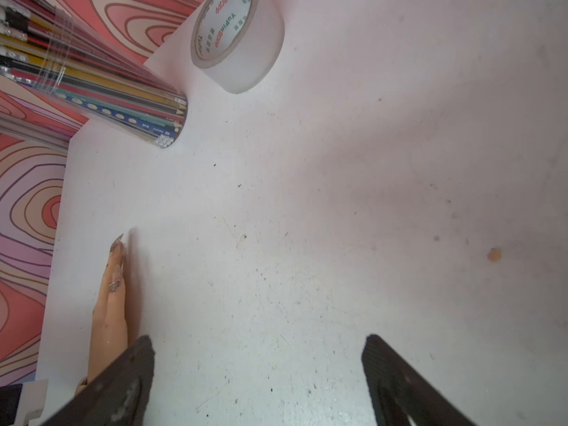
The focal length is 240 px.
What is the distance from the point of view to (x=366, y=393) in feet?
0.54

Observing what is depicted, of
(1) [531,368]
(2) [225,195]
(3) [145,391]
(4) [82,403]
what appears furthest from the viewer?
(2) [225,195]

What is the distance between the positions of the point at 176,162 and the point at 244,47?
0.555ft

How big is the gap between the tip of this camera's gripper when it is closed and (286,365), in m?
0.12

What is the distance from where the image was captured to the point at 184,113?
0.33 m

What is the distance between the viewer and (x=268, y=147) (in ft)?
0.80

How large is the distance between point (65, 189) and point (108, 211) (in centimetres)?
28.1

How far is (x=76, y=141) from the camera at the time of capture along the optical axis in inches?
22.57

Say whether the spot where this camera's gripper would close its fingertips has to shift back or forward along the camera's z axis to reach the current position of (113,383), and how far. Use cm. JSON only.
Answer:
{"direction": "back", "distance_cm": 3.2}

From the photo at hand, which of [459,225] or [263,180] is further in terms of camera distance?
[263,180]

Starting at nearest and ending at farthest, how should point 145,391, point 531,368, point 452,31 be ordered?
point 145,391
point 531,368
point 452,31

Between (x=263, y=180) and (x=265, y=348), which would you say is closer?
(x=265, y=348)

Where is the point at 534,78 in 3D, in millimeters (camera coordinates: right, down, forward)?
(143, -72, 151)

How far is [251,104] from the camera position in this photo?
0.27m

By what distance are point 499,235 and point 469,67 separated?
0.10 metres

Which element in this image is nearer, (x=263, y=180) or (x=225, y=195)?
(x=263, y=180)

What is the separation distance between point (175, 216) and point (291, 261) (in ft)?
0.58

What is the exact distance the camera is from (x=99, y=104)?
25.5 cm

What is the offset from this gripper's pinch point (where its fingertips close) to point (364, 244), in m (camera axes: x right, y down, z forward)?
(0.066, -0.029, 0.086)

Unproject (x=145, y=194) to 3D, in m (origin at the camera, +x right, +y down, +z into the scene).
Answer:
(-0.217, -0.027, 0.352)

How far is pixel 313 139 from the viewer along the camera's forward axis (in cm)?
21.8

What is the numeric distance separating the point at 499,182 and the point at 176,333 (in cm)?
31.1

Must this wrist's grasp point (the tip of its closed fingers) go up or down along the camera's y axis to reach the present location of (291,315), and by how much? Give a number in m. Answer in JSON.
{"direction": "down", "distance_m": 0.029}

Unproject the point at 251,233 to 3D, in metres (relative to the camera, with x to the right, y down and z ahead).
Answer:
(-0.033, 0.019, 0.236)

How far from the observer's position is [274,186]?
231 millimetres

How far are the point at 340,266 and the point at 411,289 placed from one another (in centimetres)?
4.7

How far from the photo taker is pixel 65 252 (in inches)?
19.12
